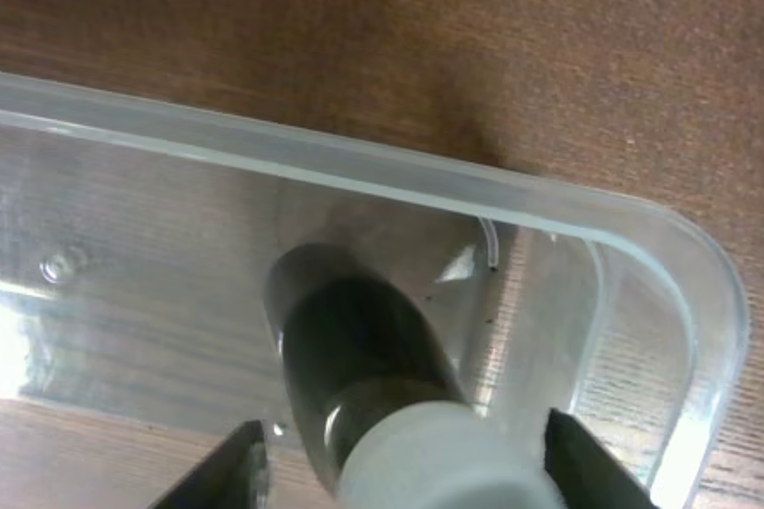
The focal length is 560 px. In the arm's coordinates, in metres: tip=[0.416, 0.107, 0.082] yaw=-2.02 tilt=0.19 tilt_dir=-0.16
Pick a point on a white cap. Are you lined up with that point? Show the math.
White cap: pixel (447, 496)
Where the gripper would land: (400, 287)
Gap right in the image ≈ 0.009 m
Gap up in the image ≈ 0.012 m (measured parallel to the ground, though from here the point appears below the landing spot)
Image right, in the arm's axes = (cos(yaw), sin(yaw)) = (cos(-2.02), sin(-2.02)) = (-0.434, -0.901)
Image up, in the arm's axes = (-sin(yaw), cos(yaw)) = (0.901, -0.434)
Move = gap right · image right + gap up · image up = 0.009 · (-0.434, -0.901) + 0.012 · (0.901, -0.434) = (0.007, -0.013) m
Goal = tip + move = (0.416, 0.107) + (0.007, -0.013) = (0.423, 0.094) m
Length of the move = √(0.007² + (-0.013)²) = 0.015 m
Lined up (within 0.02 m)? 0.015 < 0.02, so yes
